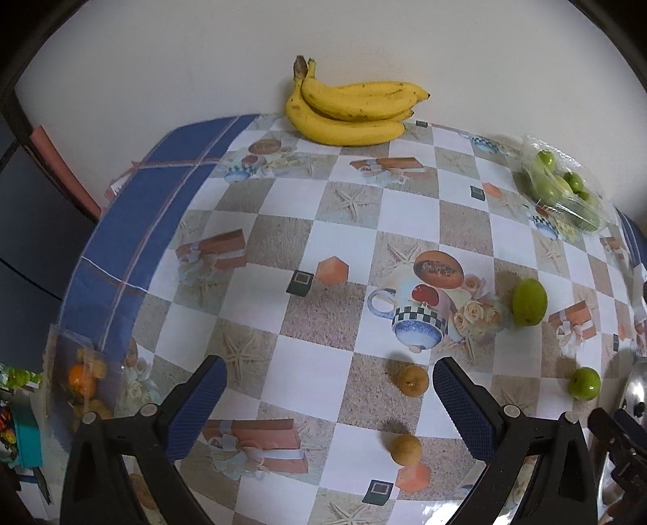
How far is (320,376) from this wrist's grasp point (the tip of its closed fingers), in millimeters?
78

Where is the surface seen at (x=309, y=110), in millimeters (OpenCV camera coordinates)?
(-25, -244, 287)

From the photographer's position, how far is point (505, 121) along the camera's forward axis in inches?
10.66

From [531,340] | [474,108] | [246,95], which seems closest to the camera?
[531,340]

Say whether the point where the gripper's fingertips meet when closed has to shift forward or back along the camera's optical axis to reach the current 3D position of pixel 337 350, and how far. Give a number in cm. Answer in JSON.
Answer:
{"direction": "forward", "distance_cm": 7.4}

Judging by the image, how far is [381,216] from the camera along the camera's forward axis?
253 millimetres

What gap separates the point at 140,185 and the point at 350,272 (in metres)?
0.43

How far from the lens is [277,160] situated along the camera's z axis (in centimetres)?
30.9

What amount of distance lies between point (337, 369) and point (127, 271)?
0.30 meters

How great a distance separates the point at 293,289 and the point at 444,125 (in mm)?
376

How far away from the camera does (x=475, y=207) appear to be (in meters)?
0.25

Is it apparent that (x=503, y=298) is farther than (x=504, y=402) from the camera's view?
Yes

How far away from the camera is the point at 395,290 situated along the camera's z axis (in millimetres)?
220

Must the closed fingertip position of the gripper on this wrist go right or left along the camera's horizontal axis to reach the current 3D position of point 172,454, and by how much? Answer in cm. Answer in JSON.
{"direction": "left", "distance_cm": 4.9}

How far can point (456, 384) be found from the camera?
0.08 meters

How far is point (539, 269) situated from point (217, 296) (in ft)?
1.18

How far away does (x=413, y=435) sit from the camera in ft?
0.52

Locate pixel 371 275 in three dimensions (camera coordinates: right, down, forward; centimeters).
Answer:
(4.0, -0.8, 22.9)

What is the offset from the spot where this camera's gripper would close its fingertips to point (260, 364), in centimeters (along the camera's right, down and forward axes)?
(-5.8, 3.6, 7.3)

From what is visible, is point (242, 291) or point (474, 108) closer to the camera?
point (242, 291)

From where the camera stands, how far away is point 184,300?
235 millimetres

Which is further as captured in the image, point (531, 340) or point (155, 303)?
point (155, 303)

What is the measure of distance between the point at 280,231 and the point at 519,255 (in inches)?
10.76

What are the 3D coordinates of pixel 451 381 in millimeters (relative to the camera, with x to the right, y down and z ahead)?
(51, 40, 87)

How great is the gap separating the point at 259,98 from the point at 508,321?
51.8 centimetres

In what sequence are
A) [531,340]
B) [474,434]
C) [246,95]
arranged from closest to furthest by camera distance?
[474,434]
[531,340]
[246,95]

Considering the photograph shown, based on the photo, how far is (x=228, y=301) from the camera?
0.23 m
